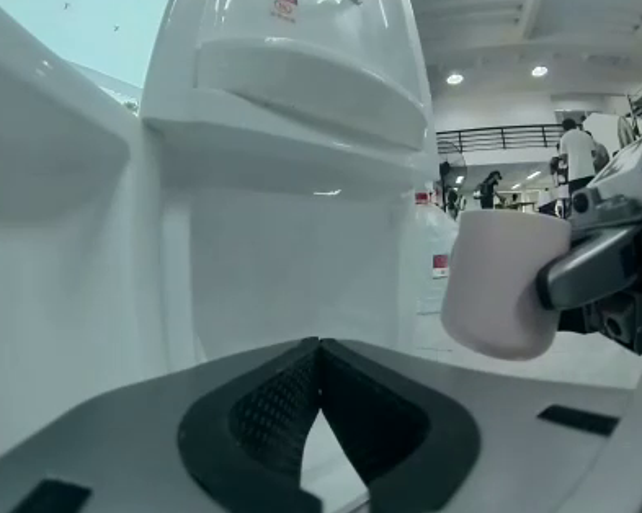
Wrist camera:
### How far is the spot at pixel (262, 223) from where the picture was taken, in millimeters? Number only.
203

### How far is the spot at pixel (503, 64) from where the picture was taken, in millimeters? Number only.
4016

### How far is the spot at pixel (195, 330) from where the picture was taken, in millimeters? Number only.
174

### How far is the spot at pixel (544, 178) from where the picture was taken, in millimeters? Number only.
6011

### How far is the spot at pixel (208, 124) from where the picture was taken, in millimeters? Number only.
125

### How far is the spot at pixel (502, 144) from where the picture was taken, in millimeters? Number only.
6312

